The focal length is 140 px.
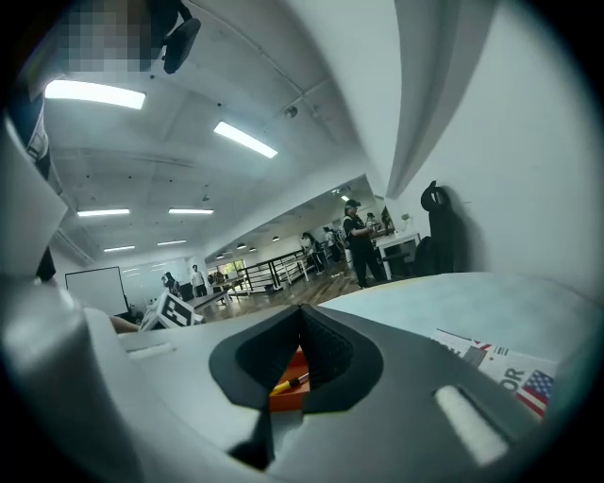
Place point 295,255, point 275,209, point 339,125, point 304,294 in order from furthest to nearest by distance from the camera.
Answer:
point 295,255, point 275,209, point 304,294, point 339,125

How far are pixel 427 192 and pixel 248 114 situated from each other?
259.0 cm

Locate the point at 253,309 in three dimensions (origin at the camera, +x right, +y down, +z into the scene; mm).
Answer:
(-1148, 1669, 3041)

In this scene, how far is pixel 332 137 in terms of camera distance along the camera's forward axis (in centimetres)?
267.6

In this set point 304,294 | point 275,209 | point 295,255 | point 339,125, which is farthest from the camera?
point 295,255

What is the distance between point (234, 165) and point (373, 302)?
365.4cm

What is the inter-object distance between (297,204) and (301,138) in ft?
5.093

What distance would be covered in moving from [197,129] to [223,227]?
12.511 ft

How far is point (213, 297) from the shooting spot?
1.730m

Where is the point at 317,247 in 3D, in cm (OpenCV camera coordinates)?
(47.7, 28.1, 446.7)

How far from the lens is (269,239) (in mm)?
5023

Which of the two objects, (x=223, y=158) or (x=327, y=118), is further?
(x=223, y=158)

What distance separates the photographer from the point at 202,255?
4.518m

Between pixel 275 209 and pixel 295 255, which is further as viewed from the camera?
pixel 295 255

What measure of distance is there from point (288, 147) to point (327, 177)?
111.7 cm

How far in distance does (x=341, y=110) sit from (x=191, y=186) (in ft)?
12.483

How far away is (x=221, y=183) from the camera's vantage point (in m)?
3.419

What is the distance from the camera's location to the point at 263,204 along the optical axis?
4138 mm

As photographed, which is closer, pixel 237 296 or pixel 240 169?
pixel 240 169

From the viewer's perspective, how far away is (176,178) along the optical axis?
253.4cm

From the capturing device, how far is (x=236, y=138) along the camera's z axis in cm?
172.3

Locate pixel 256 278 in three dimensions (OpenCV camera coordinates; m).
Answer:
(-1.541, 1.337, 4.536)

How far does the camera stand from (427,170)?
29.66 inches
